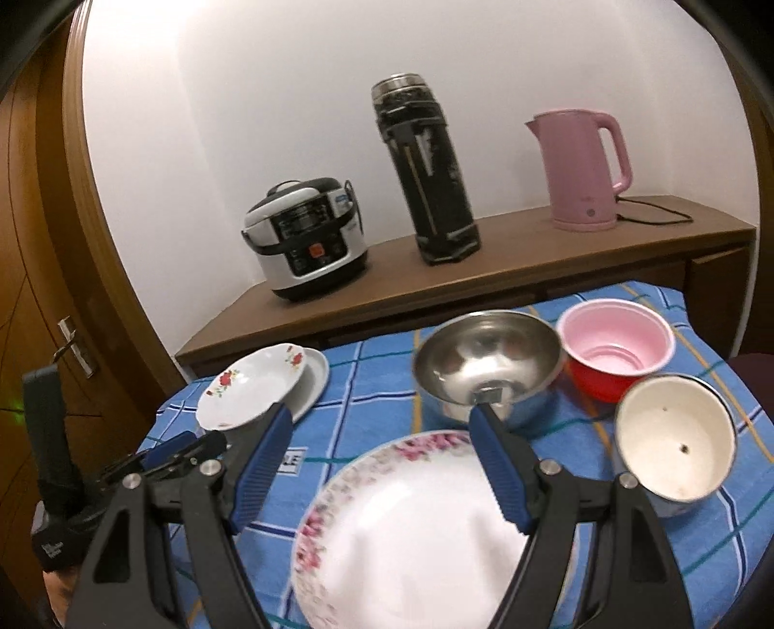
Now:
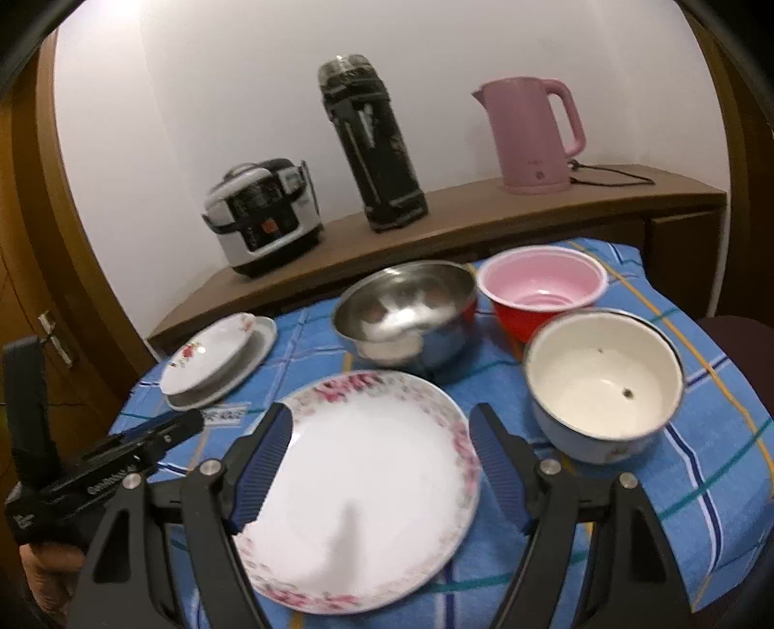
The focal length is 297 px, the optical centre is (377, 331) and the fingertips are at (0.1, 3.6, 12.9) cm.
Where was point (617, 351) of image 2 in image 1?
[678, 409]
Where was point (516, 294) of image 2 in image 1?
[585, 347]
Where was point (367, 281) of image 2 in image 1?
[441, 327]
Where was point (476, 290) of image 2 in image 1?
[561, 349]
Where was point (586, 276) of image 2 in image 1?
[653, 333]
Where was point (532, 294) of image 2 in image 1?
[598, 346]
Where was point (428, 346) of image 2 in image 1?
[517, 411]
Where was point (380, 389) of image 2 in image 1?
[465, 449]
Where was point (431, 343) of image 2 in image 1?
[520, 407]
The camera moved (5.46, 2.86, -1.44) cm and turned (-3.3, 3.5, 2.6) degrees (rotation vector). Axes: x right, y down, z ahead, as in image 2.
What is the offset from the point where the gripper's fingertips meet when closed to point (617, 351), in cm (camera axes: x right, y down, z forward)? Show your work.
In image 1: (678, 409)
Lens distortion: too large to triangulate
Depth ≈ 16.1 cm
Right of the camera ≈ 17.1 cm
Down from the camera ≈ 1.4 cm
From the fingertips = (right, down, depth) − fingertips = (17.1, 1.4, 16.1) − (0.1, 3.6, 12.9) = (17.0, -2.2, 3.2) cm
Between the fingers? no
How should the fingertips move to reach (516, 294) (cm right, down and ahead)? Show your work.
In image 1: (585, 347)
Lens distortion: too large to triangulate
Depth ≈ 27.0 cm
Right of the camera ≈ 13.8 cm
Down from the camera ≈ -3.6 cm
From the fingertips = (right, down, depth) − fingertips = (13.8, -3.6, 27.0) − (0.1, 3.6, 12.9) = (13.7, -7.2, 14.1) cm
Between the fingers? no
